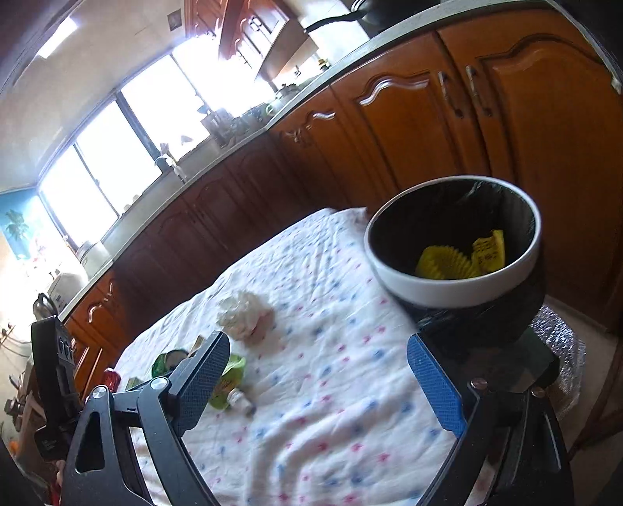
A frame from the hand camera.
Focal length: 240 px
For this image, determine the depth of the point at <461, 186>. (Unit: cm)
27.0 centimetres

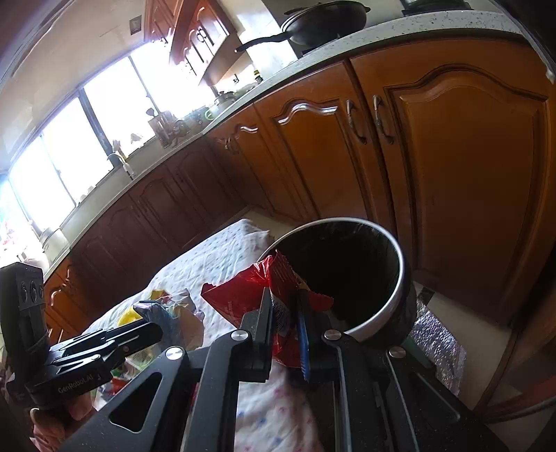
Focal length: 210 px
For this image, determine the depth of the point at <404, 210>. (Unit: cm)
48.9 centimetres

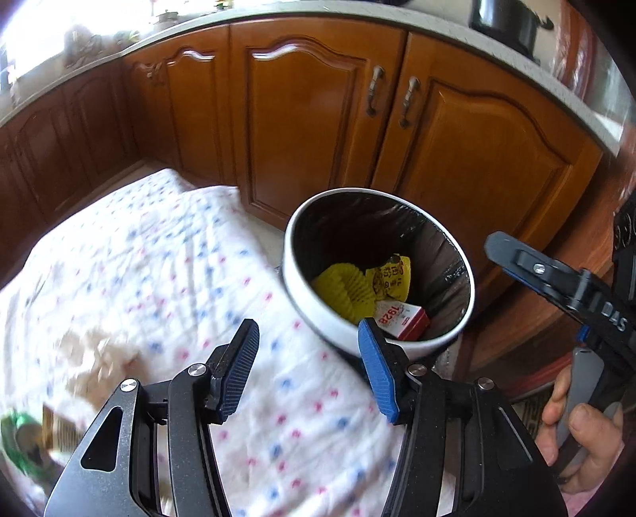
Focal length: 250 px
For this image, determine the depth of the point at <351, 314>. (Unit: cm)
26.8 centimetres

